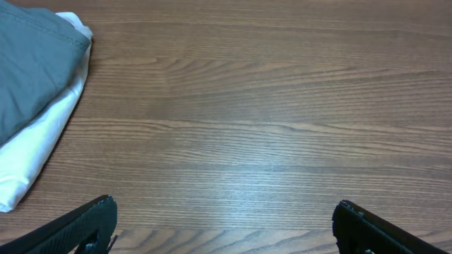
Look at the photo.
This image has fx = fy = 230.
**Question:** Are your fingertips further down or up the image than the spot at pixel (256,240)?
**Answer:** Up.

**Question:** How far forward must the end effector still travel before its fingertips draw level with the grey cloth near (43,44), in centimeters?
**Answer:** 25.6 cm.

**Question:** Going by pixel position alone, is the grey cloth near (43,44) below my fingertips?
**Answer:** No.

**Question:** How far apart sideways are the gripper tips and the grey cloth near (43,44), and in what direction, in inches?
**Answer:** 9.8 in left.

